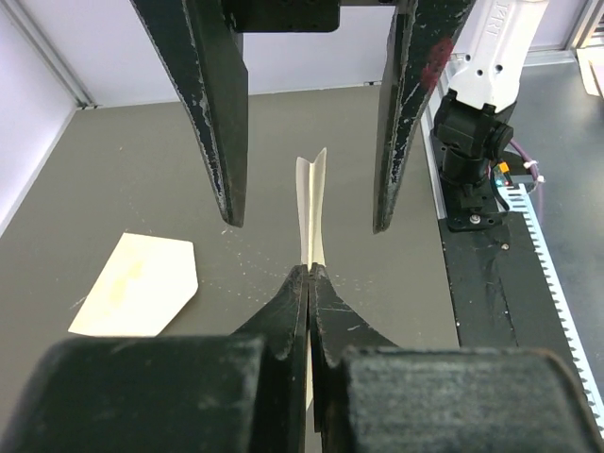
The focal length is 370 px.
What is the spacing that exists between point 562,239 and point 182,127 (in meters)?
0.652

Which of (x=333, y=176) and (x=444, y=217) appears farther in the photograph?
(x=333, y=176)

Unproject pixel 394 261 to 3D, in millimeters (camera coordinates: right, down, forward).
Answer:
(117, 47, 493)

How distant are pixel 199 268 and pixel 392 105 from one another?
465 millimetres

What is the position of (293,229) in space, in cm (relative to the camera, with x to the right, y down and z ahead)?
(-2.0, 0.4, 54.3)

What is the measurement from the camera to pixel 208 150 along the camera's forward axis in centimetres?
12.1

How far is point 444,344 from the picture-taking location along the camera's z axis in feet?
1.399

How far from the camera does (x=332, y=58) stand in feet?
2.420

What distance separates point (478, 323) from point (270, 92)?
1.877 feet

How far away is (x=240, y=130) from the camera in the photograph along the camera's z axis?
0.141 meters

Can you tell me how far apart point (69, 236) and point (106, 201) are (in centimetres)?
8.0

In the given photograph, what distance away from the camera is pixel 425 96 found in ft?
0.344

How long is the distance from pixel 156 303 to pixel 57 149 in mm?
448

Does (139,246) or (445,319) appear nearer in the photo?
(445,319)

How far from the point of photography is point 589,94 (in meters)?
0.613

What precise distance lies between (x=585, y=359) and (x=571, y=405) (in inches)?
18.67

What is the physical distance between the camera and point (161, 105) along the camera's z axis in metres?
0.762

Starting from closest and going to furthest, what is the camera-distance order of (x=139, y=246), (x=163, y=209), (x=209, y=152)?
1. (x=209, y=152)
2. (x=139, y=246)
3. (x=163, y=209)

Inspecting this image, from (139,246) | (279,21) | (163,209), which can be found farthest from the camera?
(163,209)

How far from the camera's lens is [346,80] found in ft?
2.553

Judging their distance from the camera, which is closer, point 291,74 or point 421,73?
point 421,73

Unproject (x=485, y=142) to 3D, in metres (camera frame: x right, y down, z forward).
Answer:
(0.211, -0.100, 0.433)

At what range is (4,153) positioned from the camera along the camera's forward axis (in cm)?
65.9
